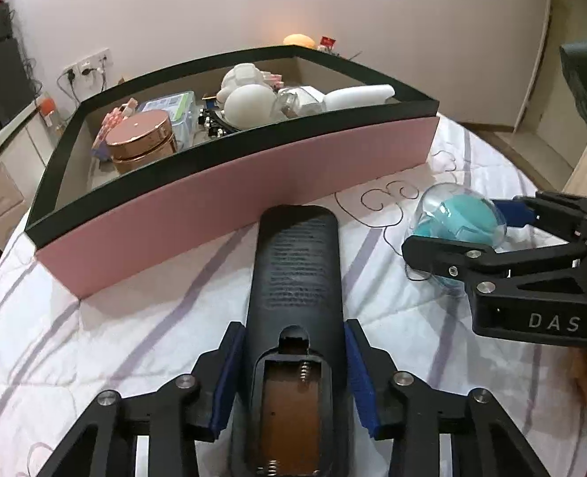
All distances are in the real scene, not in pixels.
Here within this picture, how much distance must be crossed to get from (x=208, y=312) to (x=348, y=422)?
3.24 inches

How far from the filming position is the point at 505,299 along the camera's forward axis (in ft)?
0.232

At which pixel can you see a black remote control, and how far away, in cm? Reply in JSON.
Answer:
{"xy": [295, 276], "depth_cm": 12.7}

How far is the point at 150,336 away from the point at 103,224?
0.061 m

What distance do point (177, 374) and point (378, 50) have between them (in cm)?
174.4

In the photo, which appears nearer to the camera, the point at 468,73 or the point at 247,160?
the point at 247,160

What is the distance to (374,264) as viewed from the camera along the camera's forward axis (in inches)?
5.79

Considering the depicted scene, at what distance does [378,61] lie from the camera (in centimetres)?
133.5

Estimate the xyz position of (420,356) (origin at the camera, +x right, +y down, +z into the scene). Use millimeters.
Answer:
(61, 55, 111)

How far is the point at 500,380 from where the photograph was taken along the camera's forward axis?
96 millimetres

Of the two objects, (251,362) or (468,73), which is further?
(468,73)

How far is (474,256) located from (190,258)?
0.145 m

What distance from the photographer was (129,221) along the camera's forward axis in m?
0.119

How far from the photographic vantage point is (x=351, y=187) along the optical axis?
190mm

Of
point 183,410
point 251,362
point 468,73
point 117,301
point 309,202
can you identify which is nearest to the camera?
point 183,410

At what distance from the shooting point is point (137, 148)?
0.457 ft

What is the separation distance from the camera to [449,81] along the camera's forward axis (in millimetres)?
1561

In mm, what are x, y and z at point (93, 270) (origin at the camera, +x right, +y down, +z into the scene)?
(-112, 16, 122)
